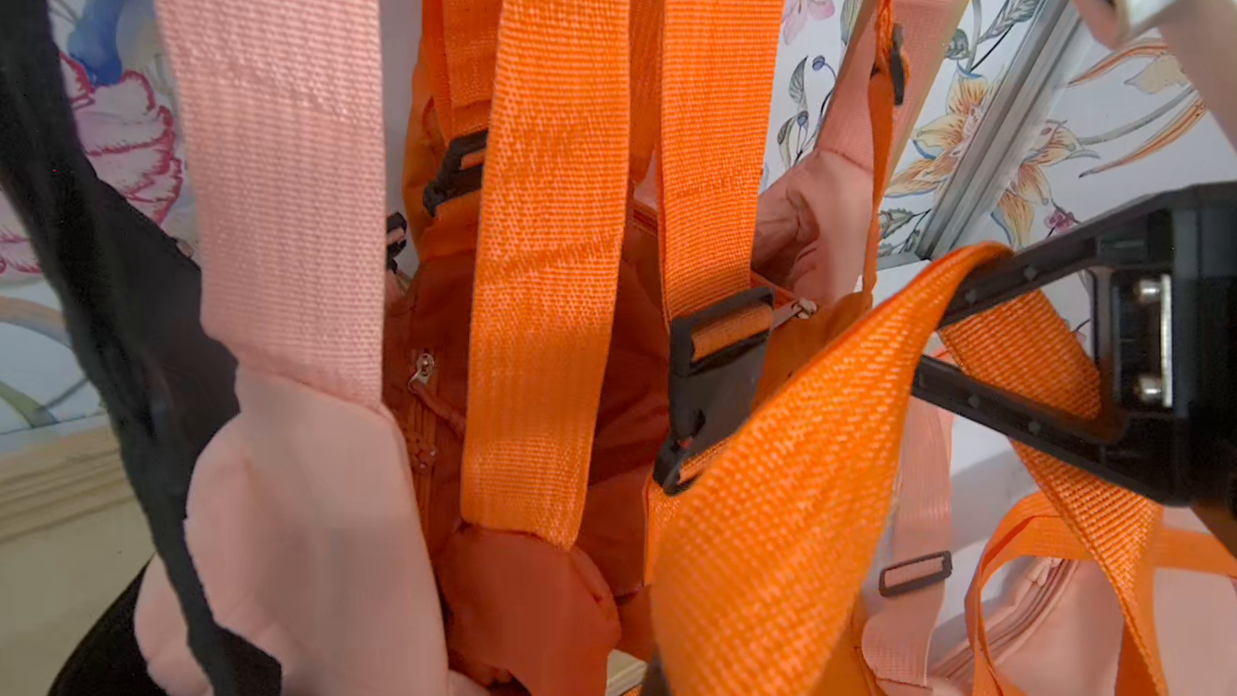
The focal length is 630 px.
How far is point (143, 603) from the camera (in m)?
0.16
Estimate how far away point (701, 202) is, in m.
0.17
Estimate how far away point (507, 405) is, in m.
0.16
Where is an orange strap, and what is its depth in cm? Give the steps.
Position in the image: (558, 159)
Edge pixels: (488, 153), (627, 165)
Span in the image = √((627 − 488)² + (165 − 153)²) = 140 px
True span ≈ 3.2 cm
Distance = focal length × true span ÷ span in the image = 630 × 3.2 ÷ 140 = 14.4 cm
